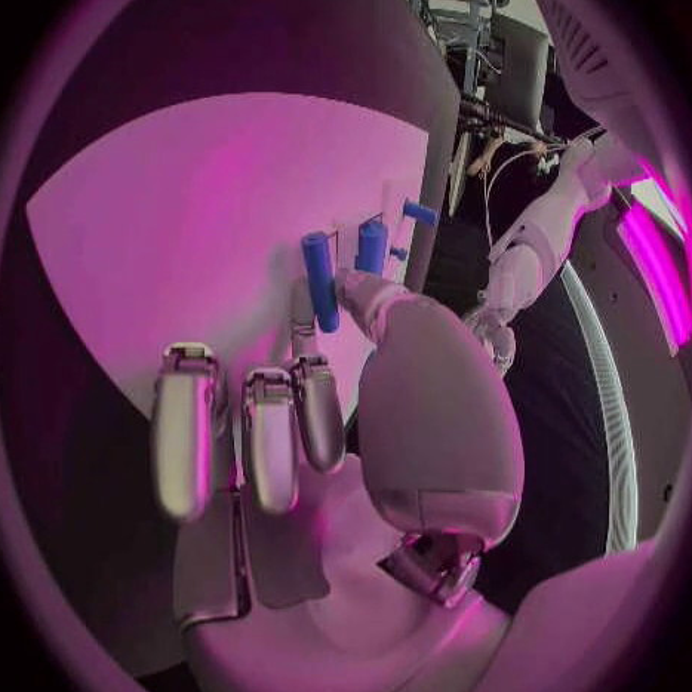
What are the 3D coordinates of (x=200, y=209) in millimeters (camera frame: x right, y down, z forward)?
(-56, -42, 57)

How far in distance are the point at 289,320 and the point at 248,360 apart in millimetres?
35

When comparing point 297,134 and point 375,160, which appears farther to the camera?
point 375,160

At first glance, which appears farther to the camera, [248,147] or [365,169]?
[365,169]

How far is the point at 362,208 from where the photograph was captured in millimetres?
151

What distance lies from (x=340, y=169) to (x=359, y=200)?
0.114 ft

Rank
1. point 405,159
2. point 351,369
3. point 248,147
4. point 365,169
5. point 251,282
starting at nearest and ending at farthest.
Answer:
point 248,147 → point 251,282 → point 365,169 → point 405,159 → point 351,369

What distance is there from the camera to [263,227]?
8.6 cm

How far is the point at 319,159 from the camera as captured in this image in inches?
3.78

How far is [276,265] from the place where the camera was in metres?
0.10

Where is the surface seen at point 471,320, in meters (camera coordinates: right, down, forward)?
(0.244, -0.038, 0.340)

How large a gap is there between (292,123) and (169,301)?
0.287ft

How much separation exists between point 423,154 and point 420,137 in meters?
0.03

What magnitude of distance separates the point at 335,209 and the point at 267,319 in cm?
7.6

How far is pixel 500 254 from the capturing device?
0.29 meters

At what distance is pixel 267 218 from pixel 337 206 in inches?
2.30

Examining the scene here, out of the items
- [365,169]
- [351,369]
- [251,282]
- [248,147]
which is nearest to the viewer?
[248,147]

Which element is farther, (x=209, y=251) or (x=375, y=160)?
(x=375, y=160)

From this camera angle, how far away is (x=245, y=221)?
0.08 metres

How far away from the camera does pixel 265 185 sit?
0.08 meters

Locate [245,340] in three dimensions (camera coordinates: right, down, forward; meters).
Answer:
(-0.056, -0.002, 0.101)

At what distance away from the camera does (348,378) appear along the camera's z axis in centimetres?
28.3

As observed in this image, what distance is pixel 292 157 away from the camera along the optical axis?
3.23 inches
